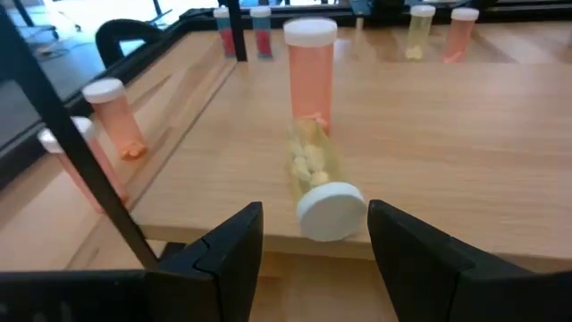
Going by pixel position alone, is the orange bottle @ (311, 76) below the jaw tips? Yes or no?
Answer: No.
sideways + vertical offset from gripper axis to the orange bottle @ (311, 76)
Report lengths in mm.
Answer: To center the orange bottle @ (311, 76) on the tool axis, the gripper moves 1 mm right and 47 mm up.
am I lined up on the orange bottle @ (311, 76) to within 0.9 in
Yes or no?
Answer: no
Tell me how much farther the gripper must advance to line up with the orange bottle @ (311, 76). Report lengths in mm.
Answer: Counting only the direction the gripper points, the orange bottle @ (311, 76) is ahead of the jaw tips by 59 mm.
